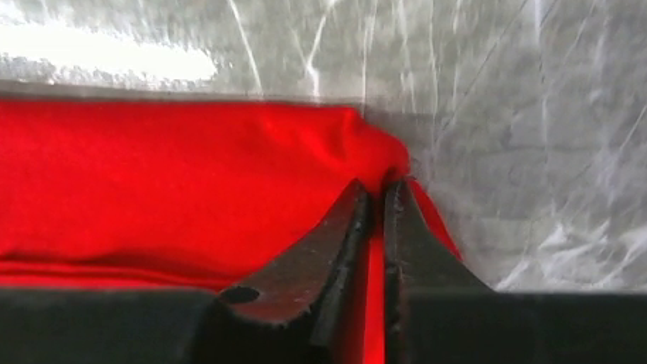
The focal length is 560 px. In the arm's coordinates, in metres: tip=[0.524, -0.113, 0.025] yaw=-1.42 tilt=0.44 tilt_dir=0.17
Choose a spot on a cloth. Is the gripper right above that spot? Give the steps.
Cloth: pixel (63, 194)
Going straight down, the gripper lands at: (380, 177)
Offset right in the image ≈ -0.091 m
Offset up in the image ≈ -0.005 m
Image right, in the arm's axes = (cos(yaw), sin(yaw)) = (cos(-1.42), sin(-1.42)) = (0.150, -0.989)
Image up, in the arm's axes = (-sin(yaw), cos(yaw)) = (0.989, 0.150)
Move = offset right × image right + offset up × image up = -0.091 × (0.150, -0.989) + (-0.005) × (0.989, 0.150) = (-0.019, 0.089) m
Goal = tip + move = (0.524, -0.113) + (-0.019, 0.089) = (0.505, -0.024) m
Length of the move = √((-0.019)² + 0.089²) = 0.091 m
Lined up (within 0.02 m)? 0.091 ≥ 0.02, so no
